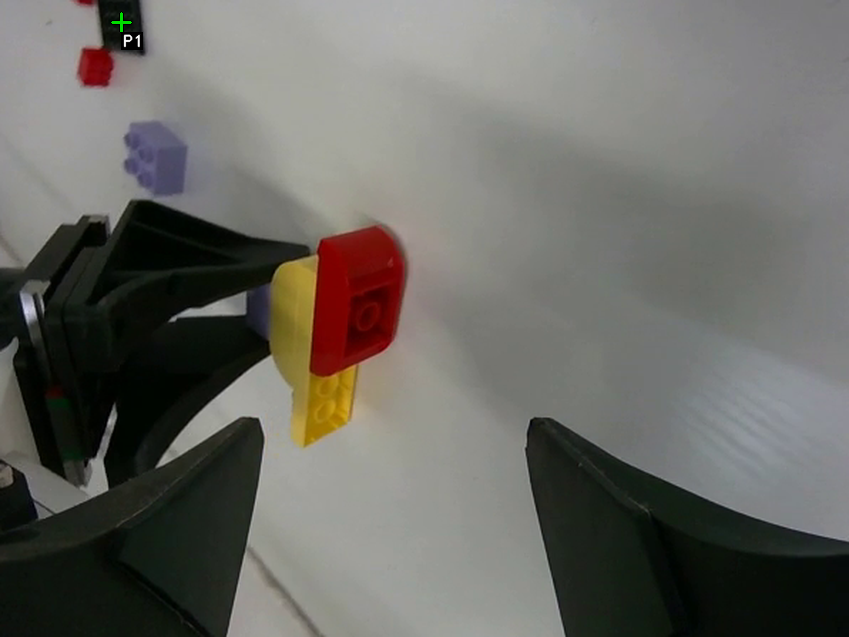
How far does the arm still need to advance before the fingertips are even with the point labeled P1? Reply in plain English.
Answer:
Still 276 millimetres.
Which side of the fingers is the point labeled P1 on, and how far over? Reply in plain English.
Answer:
Maybe 159 millimetres to the left.
